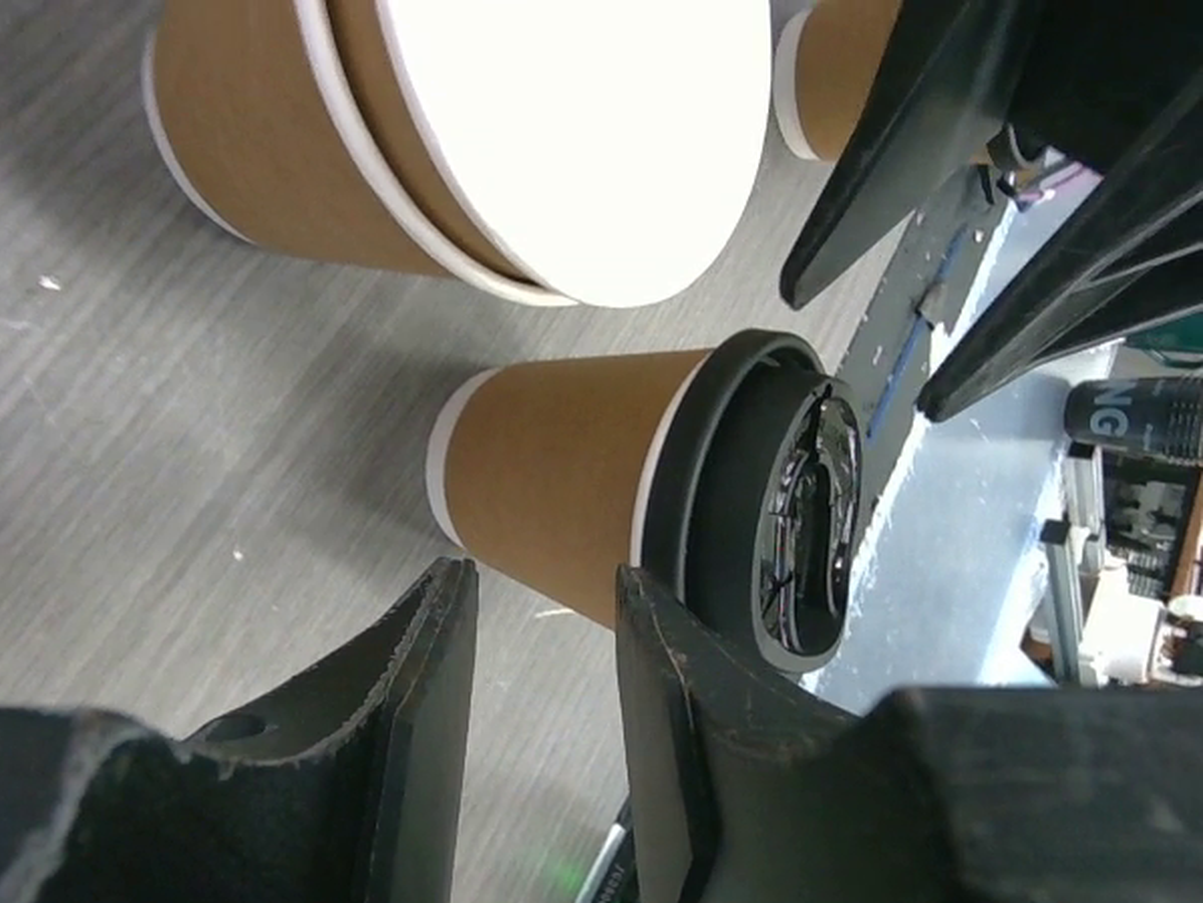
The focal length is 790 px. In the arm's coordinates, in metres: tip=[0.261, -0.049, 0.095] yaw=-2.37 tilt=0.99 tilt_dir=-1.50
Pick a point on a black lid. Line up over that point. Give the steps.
Black lid: at (753, 501)
Spot straight below the gripper: (314, 513)
Error right in the picture ~ 0.038 m
Error up in the picture ~ 0.013 m
Picture right, in the arm's axes = (cos(yaw), sin(yaw)) = (cos(-2.37), sin(-2.37)) = (-0.717, -0.697)
Picture up, in the arm's axes = (-sin(yaw), cos(yaw)) = (0.697, -0.717)
Move = error right * picture right + error up * picture up = 0.038 * (-0.717, -0.697) + 0.013 * (0.697, -0.717) = (-0.018, -0.036) m
Target = tip + move = (0.261, -0.049) + (-0.018, -0.036) = (0.243, -0.085) m
Length of the move = sqrt((-0.018)**2 + (-0.036)**2) = 0.040 m
Lined up before moving (within 0.02 m)? 0.040 >= 0.02, so no
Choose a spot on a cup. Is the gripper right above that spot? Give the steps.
Cup: at (701, 467)
Spot straight below the gripper: (314, 513)
Error right in the picture ~ 0.033 m
Error up in the picture ~ 0.020 m
Picture right, in the arm's axes = (cos(yaw), sin(yaw)) = (cos(-2.37), sin(-2.37)) = (-0.717, -0.697)
Picture up, in the arm's axes = (-sin(yaw), cos(yaw)) = (0.697, -0.717)
Move = error right * picture right + error up * picture up = 0.033 * (-0.717, -0.697) + 0.020 * (0.697, -0.717) = (-0.010, -0.037) m
Target = tip + move = (0.261, -0.049) + (-0.010, -0.037) = (0.251, -0.086) m
Length of the move = sqrt((-0.010)**2 + (-0.037)**2) = 0.038 m
Lined up (within 0.02 m)? 0.038 >= 0.02, so no
